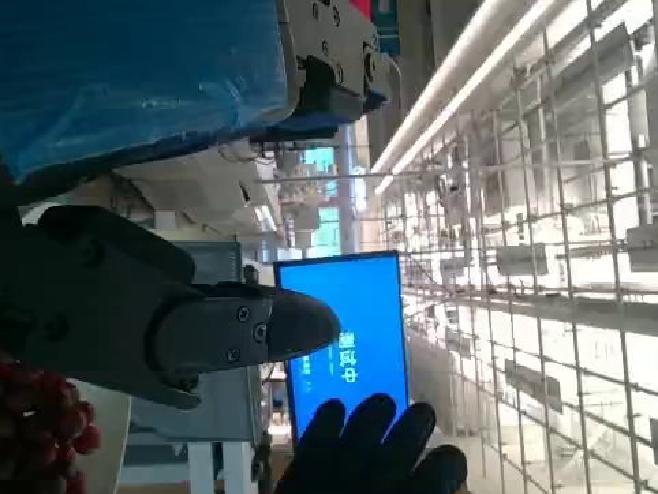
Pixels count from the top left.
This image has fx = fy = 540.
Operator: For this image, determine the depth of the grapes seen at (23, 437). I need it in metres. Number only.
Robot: 0.321
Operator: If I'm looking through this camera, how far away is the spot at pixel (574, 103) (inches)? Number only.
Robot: 158.3
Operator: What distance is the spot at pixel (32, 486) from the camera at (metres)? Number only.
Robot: 0.316
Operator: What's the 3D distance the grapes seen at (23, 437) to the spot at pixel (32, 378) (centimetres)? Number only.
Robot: 3.6
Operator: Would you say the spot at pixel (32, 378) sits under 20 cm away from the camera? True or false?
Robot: false
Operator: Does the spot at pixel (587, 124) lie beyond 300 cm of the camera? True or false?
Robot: true
